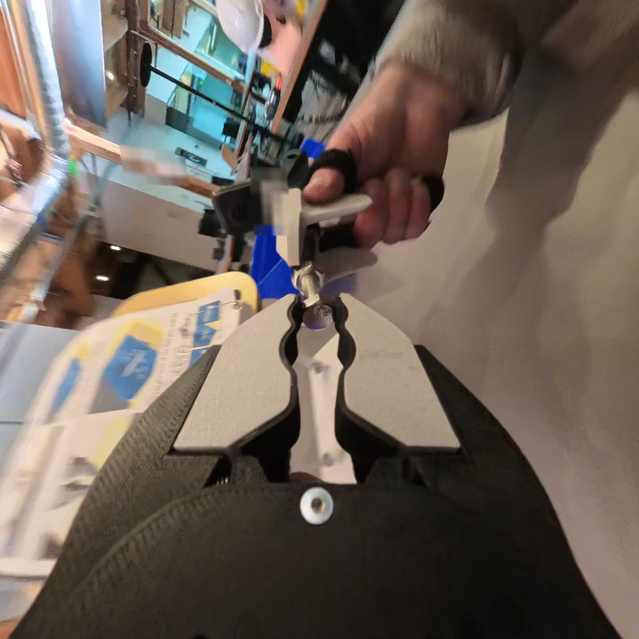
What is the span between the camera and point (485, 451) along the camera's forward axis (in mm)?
62

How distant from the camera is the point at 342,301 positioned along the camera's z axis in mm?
119

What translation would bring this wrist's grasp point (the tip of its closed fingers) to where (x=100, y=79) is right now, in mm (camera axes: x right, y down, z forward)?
(-2710, -2963, 3172)

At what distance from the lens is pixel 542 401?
189 millimetres

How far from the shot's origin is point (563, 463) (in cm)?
17.3

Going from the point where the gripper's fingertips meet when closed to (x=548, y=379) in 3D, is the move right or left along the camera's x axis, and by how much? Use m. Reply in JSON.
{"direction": "right", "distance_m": 0.161}

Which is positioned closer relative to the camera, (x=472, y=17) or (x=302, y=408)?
(x=472, y=17)

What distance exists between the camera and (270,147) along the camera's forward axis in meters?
3.871

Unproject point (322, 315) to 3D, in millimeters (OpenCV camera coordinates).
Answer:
(2, -2, 127)

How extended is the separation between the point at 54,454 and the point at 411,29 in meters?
0.542

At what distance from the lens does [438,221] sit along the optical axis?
30.3cm

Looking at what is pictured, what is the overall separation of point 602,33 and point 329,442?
19.15 inches

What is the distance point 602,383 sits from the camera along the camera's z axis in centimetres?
16.5

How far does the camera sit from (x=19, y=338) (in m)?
3.590

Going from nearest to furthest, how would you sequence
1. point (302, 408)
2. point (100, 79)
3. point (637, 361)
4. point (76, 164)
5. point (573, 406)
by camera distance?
point (637, 361) → point (573, 406) → point (302, 408) → point (100, 79) → point (76, 164)

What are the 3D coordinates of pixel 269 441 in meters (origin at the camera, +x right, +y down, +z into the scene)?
(-0.013, 0.031, 0.067)

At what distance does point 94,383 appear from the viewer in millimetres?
340

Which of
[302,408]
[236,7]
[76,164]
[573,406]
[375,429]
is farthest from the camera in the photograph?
[76,164]

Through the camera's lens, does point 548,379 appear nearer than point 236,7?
Yes

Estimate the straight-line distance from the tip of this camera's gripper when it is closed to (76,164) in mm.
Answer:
5910

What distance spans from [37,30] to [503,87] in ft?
14.413

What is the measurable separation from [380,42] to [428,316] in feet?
6.778

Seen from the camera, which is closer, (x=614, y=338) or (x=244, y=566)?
(x=244, y=566)

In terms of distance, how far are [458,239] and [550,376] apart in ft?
0.495

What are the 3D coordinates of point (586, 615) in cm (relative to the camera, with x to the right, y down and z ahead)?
(4.0, 4.5, 4.1)

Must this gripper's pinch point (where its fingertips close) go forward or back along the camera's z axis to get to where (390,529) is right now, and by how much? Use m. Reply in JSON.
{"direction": "back", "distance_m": 0.097}

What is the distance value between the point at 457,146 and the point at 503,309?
0.201m
